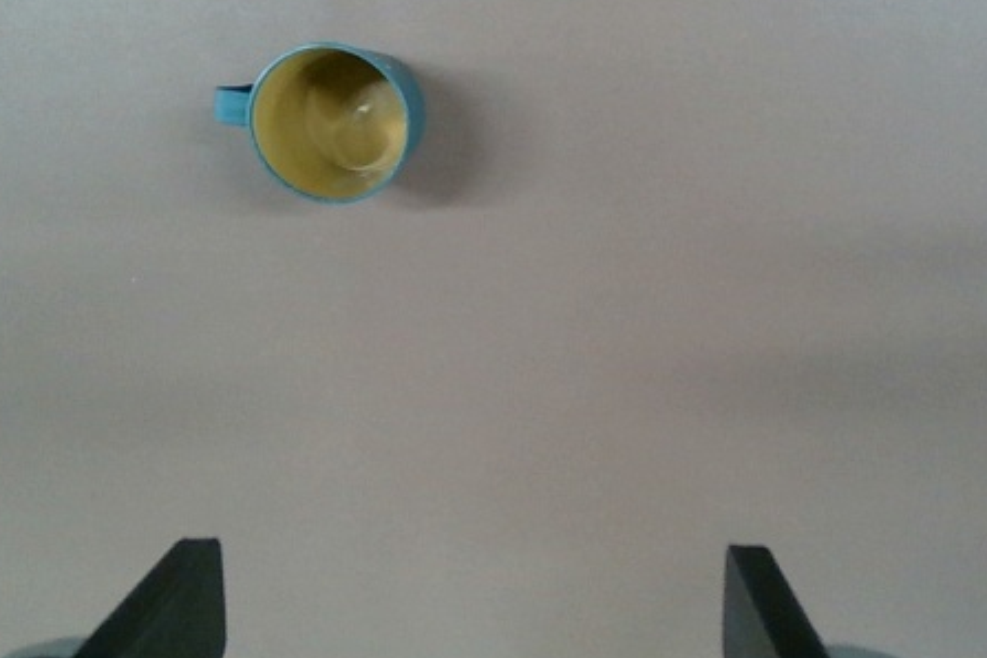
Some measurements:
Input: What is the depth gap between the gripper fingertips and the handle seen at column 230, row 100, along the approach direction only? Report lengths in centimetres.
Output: Around 29.4 centimetres
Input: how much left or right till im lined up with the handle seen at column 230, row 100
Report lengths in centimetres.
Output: 14.6 centimetres left
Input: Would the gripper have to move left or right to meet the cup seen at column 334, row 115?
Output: Left
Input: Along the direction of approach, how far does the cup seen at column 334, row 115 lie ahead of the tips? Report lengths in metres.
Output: Around 0.364 metres
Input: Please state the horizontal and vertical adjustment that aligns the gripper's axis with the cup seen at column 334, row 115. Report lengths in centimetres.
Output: 10.8 centimetres left, 10.1 centimetres up
